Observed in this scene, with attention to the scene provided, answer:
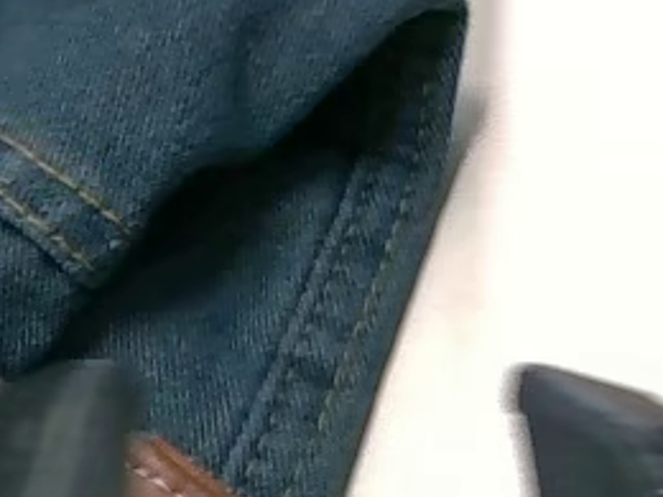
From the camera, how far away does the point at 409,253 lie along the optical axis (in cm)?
14.6

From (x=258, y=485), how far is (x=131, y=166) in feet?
0.14

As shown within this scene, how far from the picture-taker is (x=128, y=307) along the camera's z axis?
0.440 feet

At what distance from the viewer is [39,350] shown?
12.3 centimetres

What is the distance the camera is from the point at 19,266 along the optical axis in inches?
4.73

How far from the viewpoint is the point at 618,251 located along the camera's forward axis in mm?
153

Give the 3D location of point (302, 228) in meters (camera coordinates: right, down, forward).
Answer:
(-0.004, -0.003, 0.143)

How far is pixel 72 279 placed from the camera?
0.12m

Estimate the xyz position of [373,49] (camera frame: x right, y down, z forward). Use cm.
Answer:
(0.6, -2.9, 15.4)

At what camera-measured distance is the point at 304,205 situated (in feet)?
0.48

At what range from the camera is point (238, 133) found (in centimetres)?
13.4

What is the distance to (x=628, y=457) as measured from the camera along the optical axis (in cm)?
7.6

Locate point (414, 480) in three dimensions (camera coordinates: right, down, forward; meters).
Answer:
(0.011, 0.032, 0.137)

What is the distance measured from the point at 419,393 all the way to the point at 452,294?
1.7 cm

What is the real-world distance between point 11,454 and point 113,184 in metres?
0.06

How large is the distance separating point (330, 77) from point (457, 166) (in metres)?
0.03

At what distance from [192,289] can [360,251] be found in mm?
24
